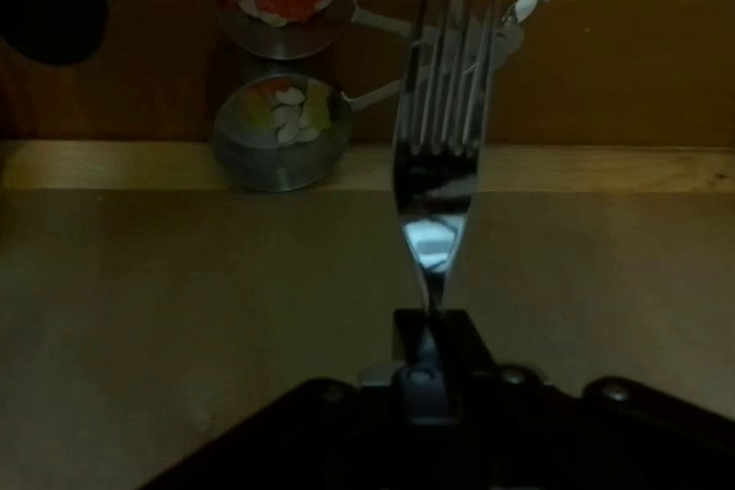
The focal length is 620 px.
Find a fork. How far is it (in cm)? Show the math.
Location: (440, 129)
Endpoints: (394, 144), (478, 155)
Size in pixels = sqrt((478 - 394)**2 + (155 - 144)**2) = 85 px
True size ~ 2.1 cm
Distance = focal length * true size / size in pixels = 620 * 2.1 / 85 = 15.3 cm
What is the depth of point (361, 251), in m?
0.392
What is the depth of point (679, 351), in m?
0.363
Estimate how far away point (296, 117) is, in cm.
38.1
